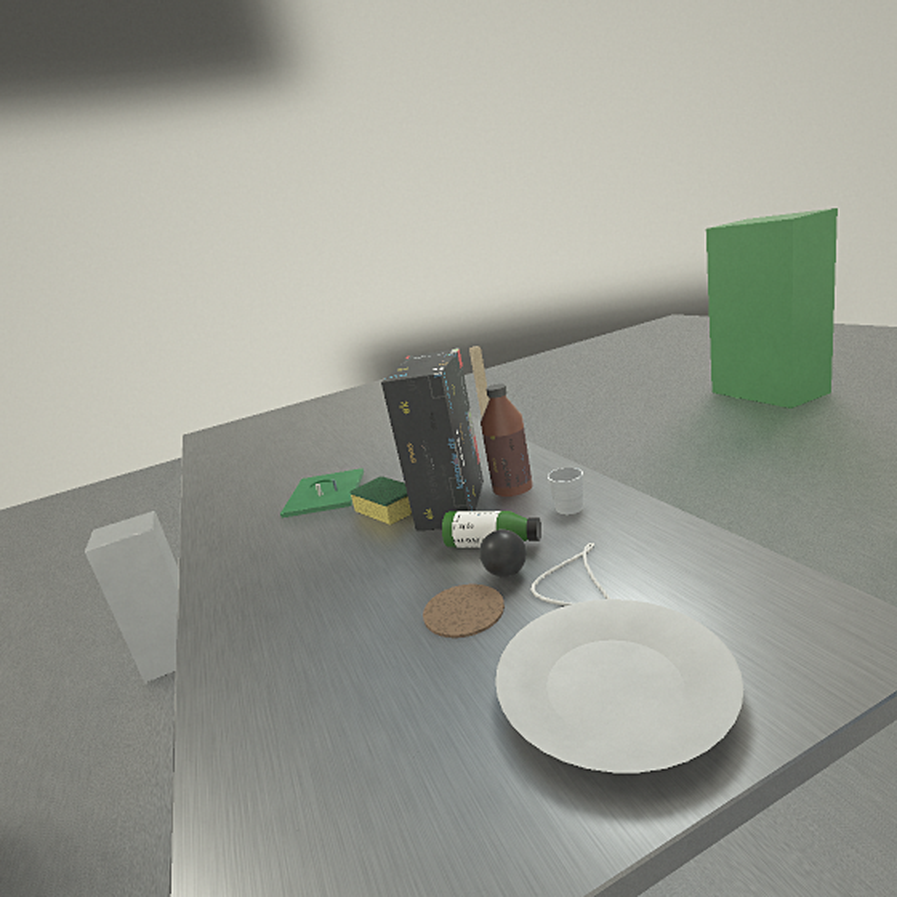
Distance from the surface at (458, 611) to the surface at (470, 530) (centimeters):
13.1
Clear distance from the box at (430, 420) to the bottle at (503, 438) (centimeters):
1.9
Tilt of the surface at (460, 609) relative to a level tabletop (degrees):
0
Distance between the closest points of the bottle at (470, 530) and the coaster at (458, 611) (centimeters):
7.4
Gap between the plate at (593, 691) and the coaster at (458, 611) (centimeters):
5.1
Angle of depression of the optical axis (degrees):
20
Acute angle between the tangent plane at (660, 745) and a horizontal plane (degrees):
21
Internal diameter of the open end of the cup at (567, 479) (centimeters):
4.6
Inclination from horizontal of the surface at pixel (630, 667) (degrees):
0
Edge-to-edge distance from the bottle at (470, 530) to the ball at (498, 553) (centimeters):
1.4
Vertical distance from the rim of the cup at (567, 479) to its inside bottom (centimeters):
4.9
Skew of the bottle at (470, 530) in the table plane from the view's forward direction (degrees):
67
